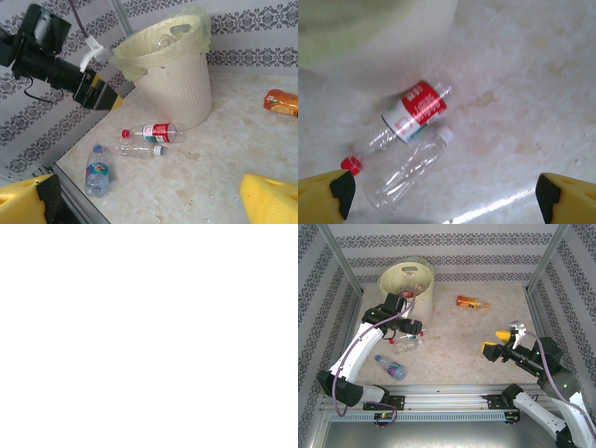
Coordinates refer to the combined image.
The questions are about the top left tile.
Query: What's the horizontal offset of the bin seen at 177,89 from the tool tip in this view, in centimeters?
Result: 7.9 cm to the right, roughly.
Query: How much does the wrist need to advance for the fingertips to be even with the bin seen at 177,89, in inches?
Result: Approximately 16.6 in.
